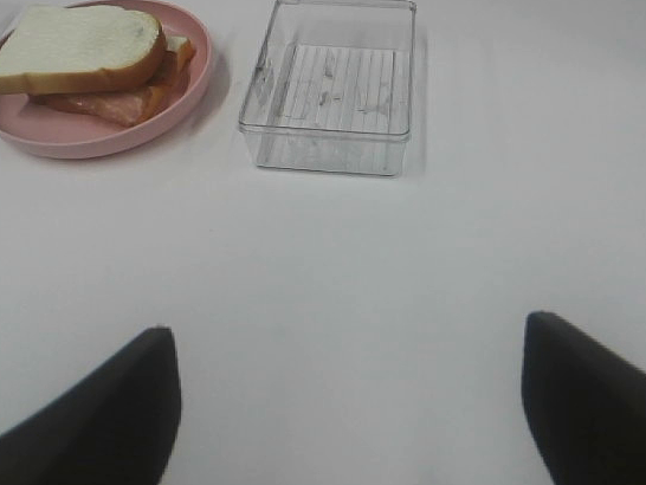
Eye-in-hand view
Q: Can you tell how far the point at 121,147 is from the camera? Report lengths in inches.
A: I'd say 19.0 in.
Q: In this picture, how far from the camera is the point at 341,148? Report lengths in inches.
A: The depth is 17.9 in.
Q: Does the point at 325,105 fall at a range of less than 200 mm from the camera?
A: no
